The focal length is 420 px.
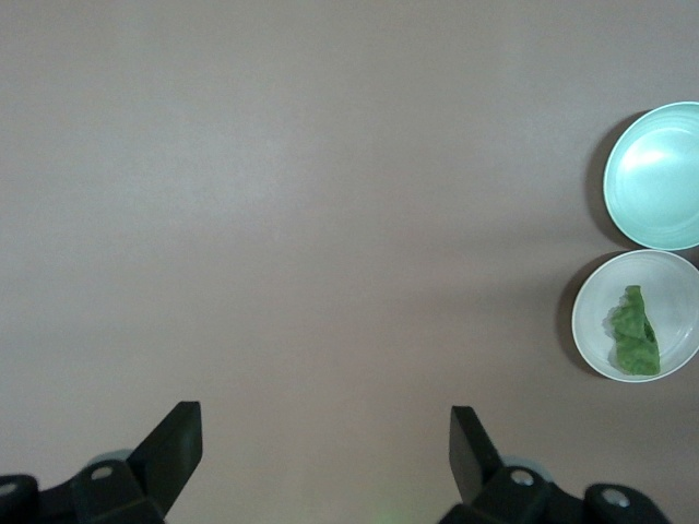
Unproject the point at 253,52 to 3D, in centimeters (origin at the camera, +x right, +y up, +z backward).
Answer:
(-13.6, 29.3, -57.6)

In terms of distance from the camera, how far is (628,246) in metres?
0.611

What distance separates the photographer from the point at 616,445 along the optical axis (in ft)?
2.169

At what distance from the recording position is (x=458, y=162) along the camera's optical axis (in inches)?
23.46

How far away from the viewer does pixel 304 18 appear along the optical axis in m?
0.567

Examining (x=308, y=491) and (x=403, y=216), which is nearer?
(x=403, y=216)

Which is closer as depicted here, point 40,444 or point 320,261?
point 320,261

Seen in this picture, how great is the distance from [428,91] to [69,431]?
760mm

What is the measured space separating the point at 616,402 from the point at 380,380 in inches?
14.47

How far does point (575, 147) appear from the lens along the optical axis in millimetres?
590

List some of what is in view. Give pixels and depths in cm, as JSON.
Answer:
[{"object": "lettuce", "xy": [634, 333], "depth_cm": 60.0}]

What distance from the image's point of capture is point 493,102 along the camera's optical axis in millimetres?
582

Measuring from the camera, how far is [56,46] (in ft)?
1.897

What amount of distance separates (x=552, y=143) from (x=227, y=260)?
493 millimetres

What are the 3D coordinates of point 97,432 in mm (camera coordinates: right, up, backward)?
(-409, -267, -673)

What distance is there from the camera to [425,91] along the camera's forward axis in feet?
1.906

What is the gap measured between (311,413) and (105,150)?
1.622 feet
